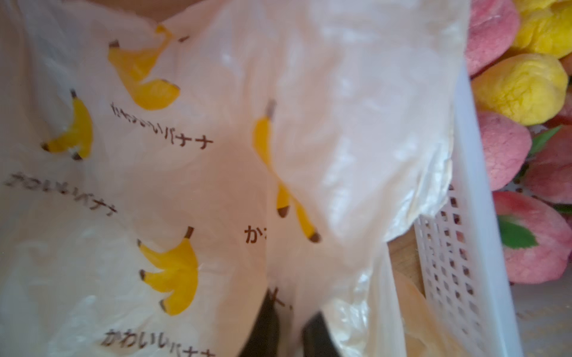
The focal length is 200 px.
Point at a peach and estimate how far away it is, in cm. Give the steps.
Pixel: (505, 138)
Edge pixels: (501, 114), (513, 177)
Apparent size = √((513 − 501)² + (177 − 114)²) = 64 px
Real size ≈ 4.7 cm
Distance from the camera = focal length × real size / apparent size = 200 × 4.7 / 64 = 14.7 cm
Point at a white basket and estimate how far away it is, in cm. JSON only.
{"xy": [465, 280], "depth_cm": 12.6}
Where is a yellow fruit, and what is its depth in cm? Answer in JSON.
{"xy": [519, 89], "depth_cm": 16.1}
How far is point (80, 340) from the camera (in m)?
0.121
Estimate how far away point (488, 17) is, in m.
0.161
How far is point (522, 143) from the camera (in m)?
0.150
